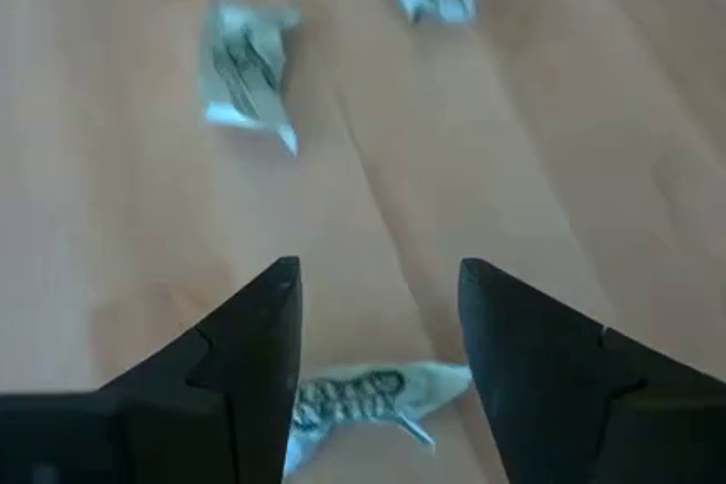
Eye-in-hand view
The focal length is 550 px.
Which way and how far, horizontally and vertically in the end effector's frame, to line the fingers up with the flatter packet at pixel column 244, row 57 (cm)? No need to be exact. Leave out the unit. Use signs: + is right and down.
[-4, -4]

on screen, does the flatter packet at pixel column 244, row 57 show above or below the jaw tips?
above

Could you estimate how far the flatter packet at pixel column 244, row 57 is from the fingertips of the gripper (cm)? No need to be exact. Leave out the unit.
9

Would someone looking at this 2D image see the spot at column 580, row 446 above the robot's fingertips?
no

